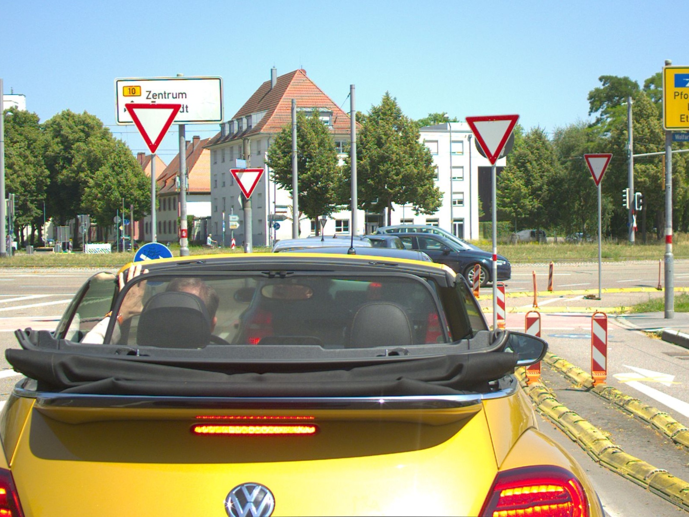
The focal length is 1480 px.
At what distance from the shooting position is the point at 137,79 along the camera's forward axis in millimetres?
25495

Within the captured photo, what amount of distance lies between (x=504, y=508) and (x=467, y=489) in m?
0.11

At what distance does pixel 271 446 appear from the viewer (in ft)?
11.4

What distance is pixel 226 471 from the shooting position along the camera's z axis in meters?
3.41

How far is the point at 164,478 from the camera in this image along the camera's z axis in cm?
341

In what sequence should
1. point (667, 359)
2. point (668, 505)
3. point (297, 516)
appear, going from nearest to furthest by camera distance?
point (297, 516) → point (668, 505) → point (667, 359)

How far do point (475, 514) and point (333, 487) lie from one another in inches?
13.0

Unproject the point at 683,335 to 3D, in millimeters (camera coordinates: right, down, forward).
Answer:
(4906, 1111, 21320)

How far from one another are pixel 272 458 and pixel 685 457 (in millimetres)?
7155

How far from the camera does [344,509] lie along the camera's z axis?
3.40 metres

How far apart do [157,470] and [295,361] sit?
1235 millimetres

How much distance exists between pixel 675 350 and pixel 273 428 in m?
17.1

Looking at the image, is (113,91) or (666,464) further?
(113,91)

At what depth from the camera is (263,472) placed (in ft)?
11.2

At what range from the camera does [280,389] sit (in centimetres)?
372

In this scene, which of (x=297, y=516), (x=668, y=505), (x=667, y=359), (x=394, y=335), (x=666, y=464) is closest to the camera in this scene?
(x=297, y=516)

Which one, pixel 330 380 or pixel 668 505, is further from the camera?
pixel 668 505

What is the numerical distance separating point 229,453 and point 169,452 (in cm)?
14

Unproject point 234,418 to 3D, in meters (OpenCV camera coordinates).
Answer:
(-0.27, 0.39, 3.63)

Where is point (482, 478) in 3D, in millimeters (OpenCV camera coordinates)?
(325, 513, 3465)

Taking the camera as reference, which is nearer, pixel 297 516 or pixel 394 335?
pixel 297 516

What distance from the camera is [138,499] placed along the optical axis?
337cm

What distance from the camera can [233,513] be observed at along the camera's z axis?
3344mm
